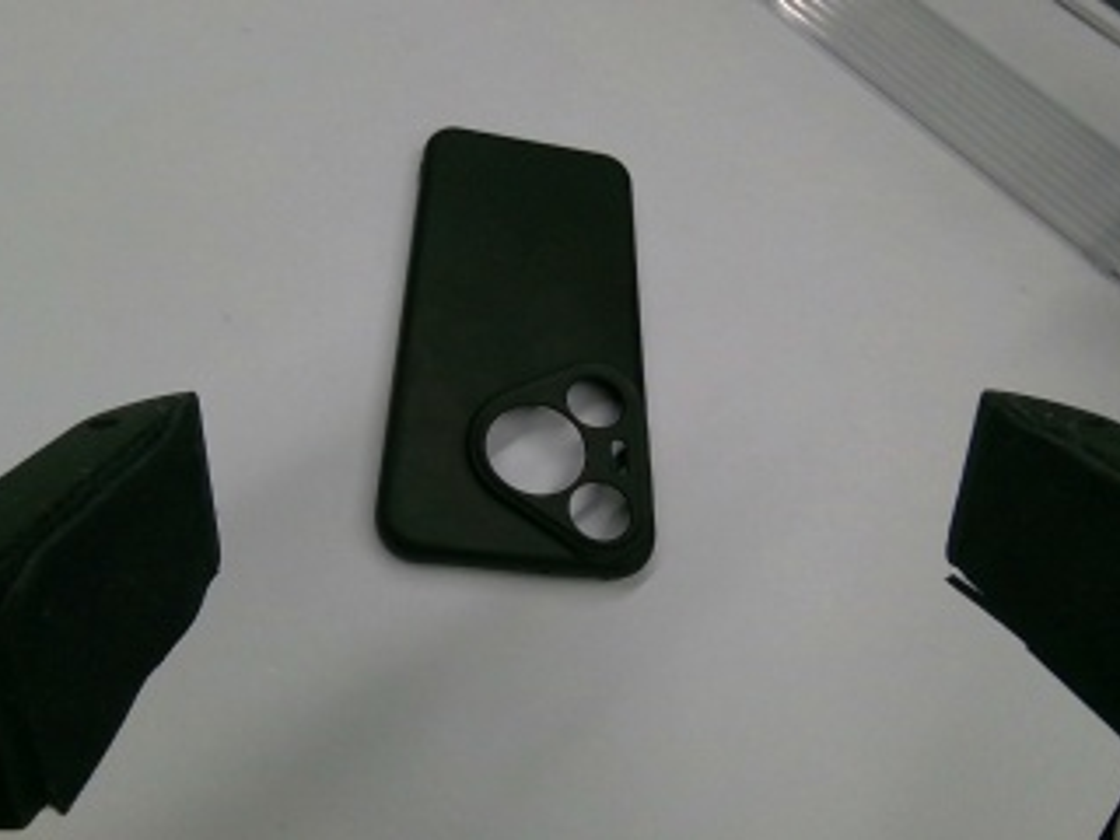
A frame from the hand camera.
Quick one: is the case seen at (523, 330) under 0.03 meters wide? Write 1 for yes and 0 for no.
0
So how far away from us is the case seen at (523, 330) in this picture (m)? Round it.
0.24 meters.
